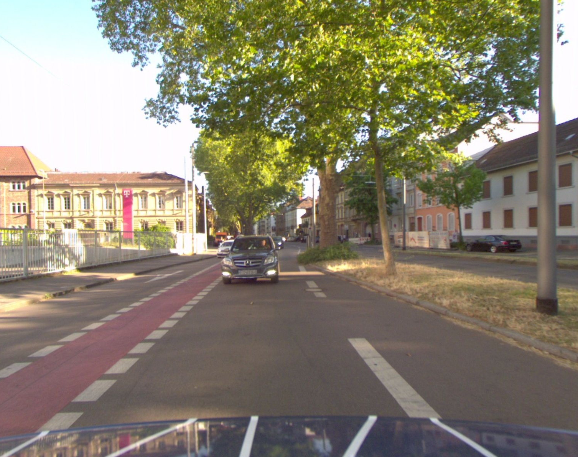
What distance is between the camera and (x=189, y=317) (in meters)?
7.06

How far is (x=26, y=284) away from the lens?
11631 mm

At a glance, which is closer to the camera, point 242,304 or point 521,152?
point 242,304

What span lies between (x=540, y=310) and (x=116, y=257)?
18934 mm

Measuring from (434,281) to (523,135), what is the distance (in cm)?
4427

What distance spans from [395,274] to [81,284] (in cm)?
1097

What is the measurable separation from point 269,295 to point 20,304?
662 centimetres

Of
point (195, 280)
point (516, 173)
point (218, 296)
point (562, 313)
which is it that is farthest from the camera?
point (516, 173)

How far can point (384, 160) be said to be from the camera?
1006cm

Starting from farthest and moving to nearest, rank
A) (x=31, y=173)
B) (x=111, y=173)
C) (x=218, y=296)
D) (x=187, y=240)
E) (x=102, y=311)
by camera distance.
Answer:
1. (x=111, y=173)
2. (x=31, y=173)
3. (x=187, y=240)
4. (x=218, y=296)
5. (x=102, y=311)

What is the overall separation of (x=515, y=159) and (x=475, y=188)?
20.3ft

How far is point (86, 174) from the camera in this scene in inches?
2201

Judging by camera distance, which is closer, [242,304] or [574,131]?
[242,304]

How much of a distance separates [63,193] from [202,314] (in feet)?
183

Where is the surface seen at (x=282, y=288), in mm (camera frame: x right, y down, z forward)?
(-299, 1883, 10839)

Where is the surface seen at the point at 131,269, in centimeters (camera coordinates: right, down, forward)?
(-850, 220, 1776)

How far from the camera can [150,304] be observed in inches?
342

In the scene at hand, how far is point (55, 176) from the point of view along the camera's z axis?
53949mm

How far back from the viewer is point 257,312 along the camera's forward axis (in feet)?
24.5

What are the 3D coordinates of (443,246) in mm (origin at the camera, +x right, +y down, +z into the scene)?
(15359, 1921, 37238)

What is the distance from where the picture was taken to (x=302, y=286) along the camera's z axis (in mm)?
11185

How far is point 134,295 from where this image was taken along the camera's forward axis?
10274 mm
